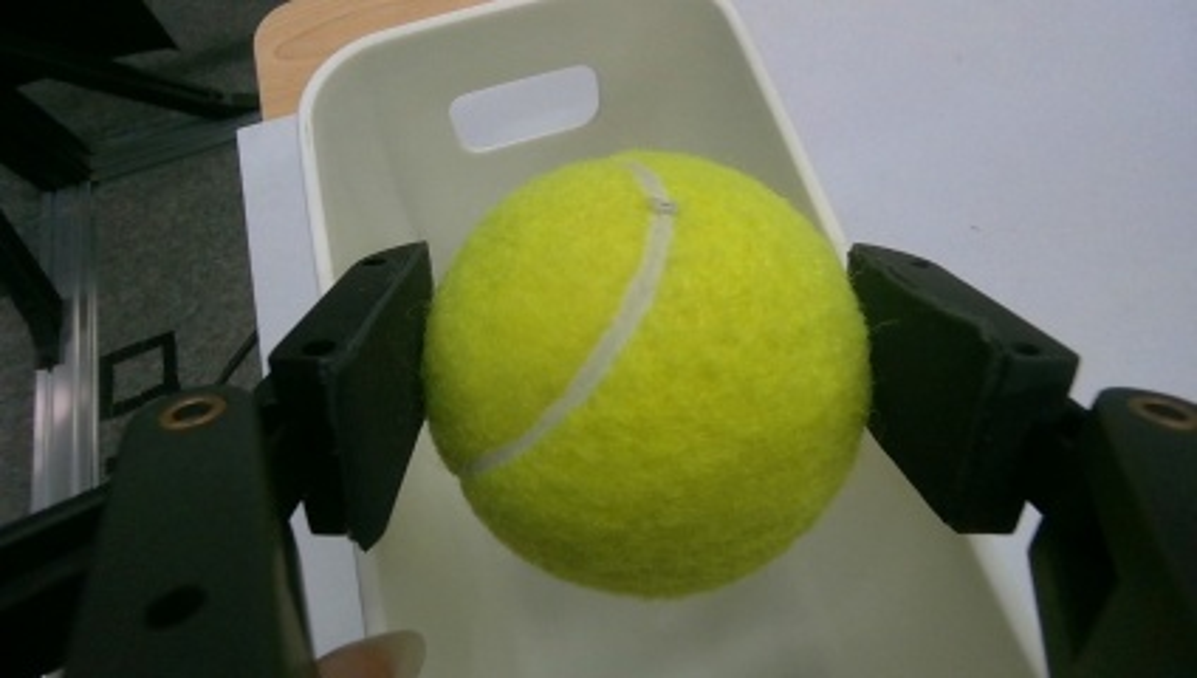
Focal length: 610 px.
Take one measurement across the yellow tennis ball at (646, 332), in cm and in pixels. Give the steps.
Physical size ≈ 5.4 cm
Edge pixels: (646, 153), (646, 594)
Apparent size = 594 - 153 = 441 px
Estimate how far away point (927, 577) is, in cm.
10.9
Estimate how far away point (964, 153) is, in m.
0.229
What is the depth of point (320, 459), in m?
0.074
